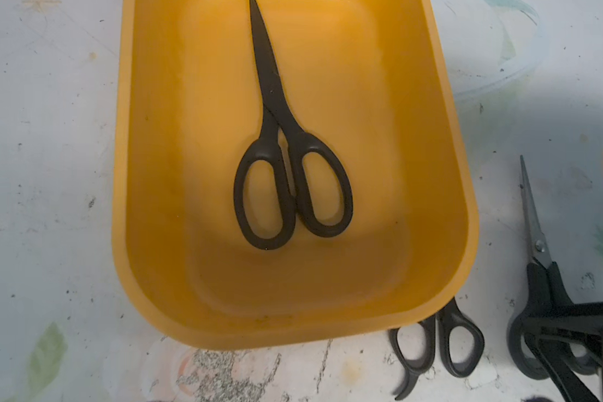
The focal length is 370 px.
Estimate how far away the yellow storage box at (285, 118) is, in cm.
17.6
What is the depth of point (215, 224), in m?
0.219
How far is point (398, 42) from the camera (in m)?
0.239
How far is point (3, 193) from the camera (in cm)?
20.8
